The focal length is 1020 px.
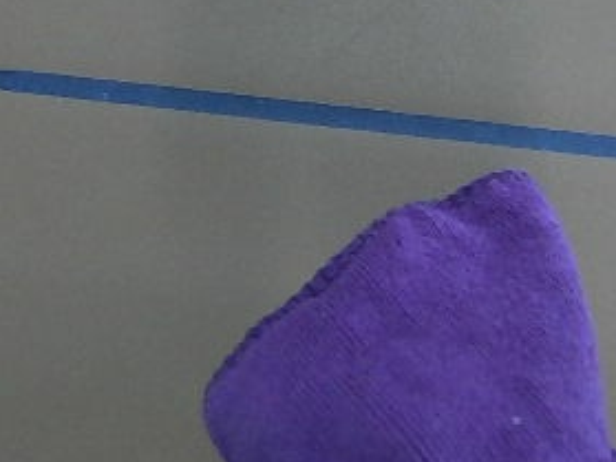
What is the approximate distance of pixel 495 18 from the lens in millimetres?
456

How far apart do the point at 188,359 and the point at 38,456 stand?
7.3 centimetres

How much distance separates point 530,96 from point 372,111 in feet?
0.24

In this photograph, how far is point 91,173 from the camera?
1.488 feet

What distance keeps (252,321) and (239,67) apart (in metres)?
0.11

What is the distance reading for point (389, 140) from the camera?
1.480 feet

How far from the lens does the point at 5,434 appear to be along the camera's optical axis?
17.35 inches

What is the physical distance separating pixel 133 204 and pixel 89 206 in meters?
0.02

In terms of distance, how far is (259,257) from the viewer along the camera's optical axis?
0.45m

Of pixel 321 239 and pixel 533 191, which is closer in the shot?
pixel 533 191

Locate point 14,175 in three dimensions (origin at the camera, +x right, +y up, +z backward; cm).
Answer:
(-12.7, 2.4, -45.5)

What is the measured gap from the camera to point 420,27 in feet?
1.50

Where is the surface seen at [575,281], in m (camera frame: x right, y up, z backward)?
(0.073, -0.014, -0.273)

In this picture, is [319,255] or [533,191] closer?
[533,191]

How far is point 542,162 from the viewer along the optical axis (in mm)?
448

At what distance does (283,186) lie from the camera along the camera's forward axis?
45.0 centimetres

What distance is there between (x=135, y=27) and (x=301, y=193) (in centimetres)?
10.5

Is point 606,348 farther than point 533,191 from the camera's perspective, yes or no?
Yes

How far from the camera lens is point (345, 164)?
0.45m

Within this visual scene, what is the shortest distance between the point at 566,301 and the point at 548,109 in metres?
0.20

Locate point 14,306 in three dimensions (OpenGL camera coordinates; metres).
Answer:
(-0.125, -0.032, -0.447)
